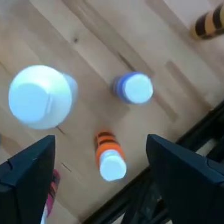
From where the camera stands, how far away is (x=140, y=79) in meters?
0.19

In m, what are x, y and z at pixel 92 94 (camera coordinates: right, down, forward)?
(-0.029, -0.025, 0.289)

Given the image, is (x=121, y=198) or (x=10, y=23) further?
(x=121, y=198)

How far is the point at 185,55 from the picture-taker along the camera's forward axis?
0.29 metres

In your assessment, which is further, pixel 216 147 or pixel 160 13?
pixel 216 147

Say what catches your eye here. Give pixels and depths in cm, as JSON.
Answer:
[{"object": "large white bottle", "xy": [41, 96], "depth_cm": 12.6}]

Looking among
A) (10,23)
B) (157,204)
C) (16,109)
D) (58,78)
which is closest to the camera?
(16,109)

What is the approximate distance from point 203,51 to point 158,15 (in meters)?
0.08

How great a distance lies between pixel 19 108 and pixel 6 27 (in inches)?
7.76

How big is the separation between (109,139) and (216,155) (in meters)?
0.16

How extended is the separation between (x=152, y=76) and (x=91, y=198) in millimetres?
205

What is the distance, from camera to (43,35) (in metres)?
0.27

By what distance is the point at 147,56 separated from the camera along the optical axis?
288 millimetres

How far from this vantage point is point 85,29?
0.27 m

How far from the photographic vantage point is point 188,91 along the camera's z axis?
301 mm

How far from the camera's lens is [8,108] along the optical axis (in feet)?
0.91

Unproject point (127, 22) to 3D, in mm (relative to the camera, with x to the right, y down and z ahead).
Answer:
(21, -122, 278)

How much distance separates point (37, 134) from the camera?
289 mm
